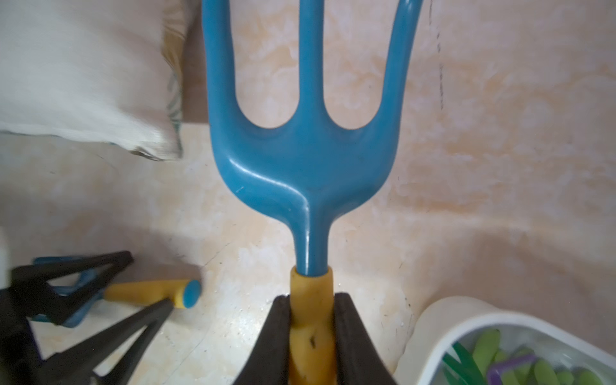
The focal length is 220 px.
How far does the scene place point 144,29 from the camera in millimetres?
162

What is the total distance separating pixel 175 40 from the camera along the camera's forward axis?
0.599 ft

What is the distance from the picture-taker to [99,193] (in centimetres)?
27.0

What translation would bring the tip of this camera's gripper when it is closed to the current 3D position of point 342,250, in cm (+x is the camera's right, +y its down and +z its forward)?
(3.1, 0.4, 11.4)

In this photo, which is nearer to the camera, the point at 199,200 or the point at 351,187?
the point at 351,187

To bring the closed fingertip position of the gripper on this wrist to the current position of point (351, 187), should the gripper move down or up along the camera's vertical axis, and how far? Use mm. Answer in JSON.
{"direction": "up", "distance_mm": 52}

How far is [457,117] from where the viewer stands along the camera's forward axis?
0.203m

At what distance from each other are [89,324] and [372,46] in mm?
436

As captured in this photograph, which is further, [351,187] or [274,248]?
[274,248]

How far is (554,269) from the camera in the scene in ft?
0.582

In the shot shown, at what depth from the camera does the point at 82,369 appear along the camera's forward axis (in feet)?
0.472

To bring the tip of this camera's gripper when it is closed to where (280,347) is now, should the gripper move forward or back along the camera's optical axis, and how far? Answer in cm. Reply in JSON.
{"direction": "back", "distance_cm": 3.4}

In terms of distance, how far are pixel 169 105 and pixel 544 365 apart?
0.349 m

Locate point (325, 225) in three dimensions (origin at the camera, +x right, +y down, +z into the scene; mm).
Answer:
(6, 12, 80)

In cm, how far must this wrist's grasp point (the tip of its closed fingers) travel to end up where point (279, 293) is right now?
13.4

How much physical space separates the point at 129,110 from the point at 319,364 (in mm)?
190

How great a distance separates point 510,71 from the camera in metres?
0.199

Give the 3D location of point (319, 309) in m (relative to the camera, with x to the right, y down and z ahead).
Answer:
(0.004, 0.040, 0.077)

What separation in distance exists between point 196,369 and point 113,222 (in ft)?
0.613

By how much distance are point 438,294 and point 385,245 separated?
58mm

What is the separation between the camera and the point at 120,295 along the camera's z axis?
231 millimetres

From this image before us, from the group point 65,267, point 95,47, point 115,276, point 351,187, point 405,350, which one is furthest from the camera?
point 115,276

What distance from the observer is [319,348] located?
0.221 feet

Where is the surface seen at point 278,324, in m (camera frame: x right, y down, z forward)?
(-0.010, 0.041, 0.070)

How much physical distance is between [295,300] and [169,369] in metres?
0.254

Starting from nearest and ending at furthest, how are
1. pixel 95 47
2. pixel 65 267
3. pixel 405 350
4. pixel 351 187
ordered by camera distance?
pixel 351 187
pixel 95 47
pixel 405 350
pixel 65 267

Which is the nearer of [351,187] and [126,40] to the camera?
[351,187]
